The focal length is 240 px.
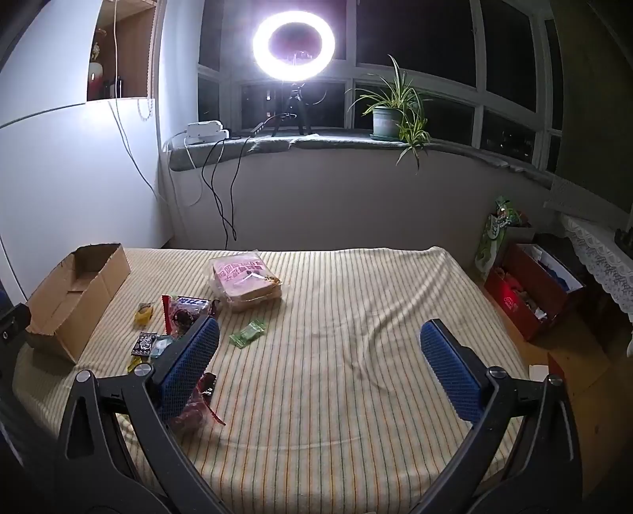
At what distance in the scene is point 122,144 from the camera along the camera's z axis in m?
0.472

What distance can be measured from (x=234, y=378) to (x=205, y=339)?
18.2 centimetres

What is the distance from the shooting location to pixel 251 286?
32.4cm

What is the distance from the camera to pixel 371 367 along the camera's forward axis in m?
0.247

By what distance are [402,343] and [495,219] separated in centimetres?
70.3

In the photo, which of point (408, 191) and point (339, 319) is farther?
point (408, 191)

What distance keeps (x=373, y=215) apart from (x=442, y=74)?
45.12 inches

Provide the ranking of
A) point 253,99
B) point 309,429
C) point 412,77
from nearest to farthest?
point 309,429 < point 412,77 < point 253,99

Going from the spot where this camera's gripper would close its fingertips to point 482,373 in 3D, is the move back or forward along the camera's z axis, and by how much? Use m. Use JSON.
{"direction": "back", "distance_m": 0.069}

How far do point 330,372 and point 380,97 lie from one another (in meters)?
0.776

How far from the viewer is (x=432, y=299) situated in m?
0.340

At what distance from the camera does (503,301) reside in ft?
2.182

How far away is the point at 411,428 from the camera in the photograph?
178 mm

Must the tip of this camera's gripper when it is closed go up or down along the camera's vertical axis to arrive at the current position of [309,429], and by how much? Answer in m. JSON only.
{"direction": "down", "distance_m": 0.131}

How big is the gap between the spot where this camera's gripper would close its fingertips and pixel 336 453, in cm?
14.9

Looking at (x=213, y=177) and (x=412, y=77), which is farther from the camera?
(x=412, y=77)

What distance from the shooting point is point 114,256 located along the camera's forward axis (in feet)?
1.089

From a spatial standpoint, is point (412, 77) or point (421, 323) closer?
point (421, 323)

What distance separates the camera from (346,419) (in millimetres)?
194

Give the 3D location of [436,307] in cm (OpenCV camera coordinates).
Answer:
(17.7, 8.3, 32.5)

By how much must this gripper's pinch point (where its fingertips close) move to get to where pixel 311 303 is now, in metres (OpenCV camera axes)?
(-0.009, 0.039, 0.215)

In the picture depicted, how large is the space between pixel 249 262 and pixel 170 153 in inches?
23.13

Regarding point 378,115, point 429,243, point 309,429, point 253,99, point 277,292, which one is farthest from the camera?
point 253,99

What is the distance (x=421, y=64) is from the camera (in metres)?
1.025

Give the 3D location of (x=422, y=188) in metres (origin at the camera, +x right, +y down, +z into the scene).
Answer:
(0.330, -0.198, 0.704)

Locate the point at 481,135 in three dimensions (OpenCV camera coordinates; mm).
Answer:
(1045, -743, 1173)

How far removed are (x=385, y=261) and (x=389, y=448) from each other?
32.2cm
